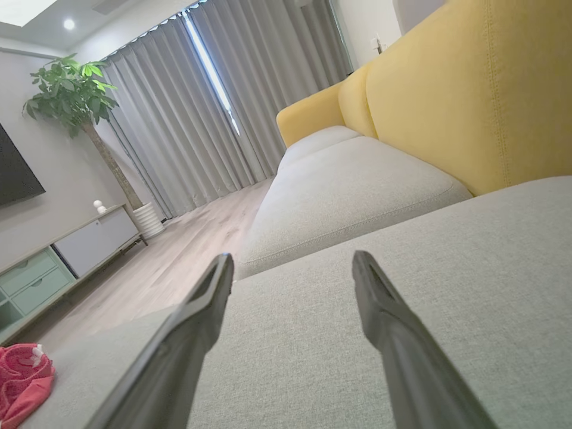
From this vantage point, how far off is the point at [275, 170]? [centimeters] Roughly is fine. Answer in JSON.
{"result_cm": 379}
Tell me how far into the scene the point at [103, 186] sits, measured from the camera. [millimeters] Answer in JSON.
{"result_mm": 3270}
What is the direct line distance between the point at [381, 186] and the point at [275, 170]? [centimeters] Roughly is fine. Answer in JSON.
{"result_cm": 315}
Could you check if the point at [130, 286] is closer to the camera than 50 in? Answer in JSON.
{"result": false}
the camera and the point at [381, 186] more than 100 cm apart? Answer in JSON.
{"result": false}
